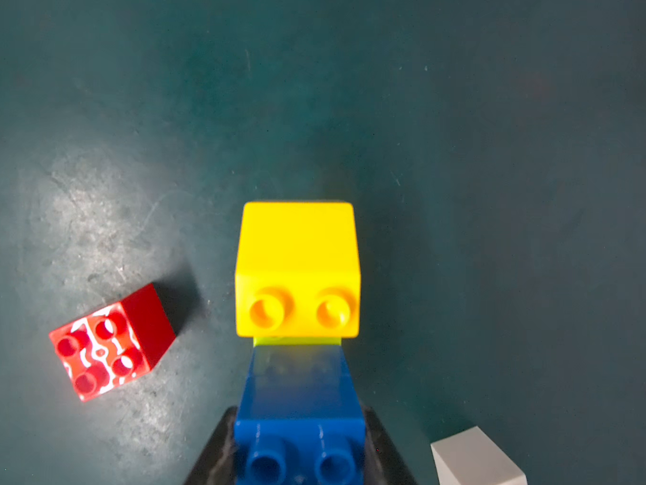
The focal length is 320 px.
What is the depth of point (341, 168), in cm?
18.6
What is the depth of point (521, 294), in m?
0.203
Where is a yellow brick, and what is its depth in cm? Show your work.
Position in the image: (296, 256)
Opposite edges: (235, 273), (360, 273)
Size in pixels = 360 − 235 = 125 px
True size ≈ 3.7 cm
Distance = focal length × true size ÷ size in pixels = 320 × 3.7 ÷ 125 = 9.5 cm
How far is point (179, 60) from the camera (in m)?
0.172
